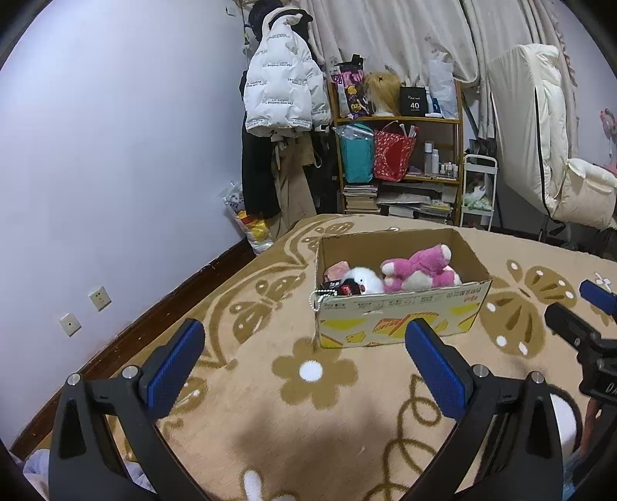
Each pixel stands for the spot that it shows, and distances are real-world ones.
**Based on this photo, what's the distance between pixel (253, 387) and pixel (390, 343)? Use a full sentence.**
As the crow flies, pixel (253, 387) to pixel (390, 343) is 20.3 cm.

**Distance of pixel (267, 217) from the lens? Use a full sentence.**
Measured from the camera, pixel (267, 217) is 131.8 cm away.

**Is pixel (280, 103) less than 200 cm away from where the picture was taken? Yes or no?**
yes

